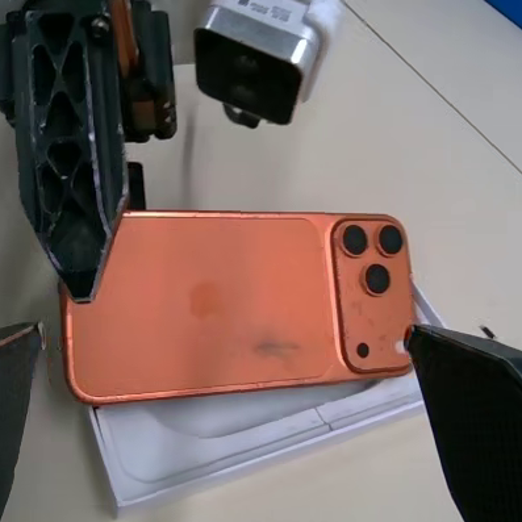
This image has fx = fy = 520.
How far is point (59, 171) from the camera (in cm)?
11.9
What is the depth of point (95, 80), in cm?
12.1
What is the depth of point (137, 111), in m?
0.168
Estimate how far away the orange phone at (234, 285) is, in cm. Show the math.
Physical size ≈ 7.4 cm
Opposite edges: (228, 213), (244, 389)
Size in the image = √((244 - 228)² + (389 - 213)²) = 177 px
Depth = focal length · physical size / size in the image = 520 · 7.4 / 177 = 21.7 cm
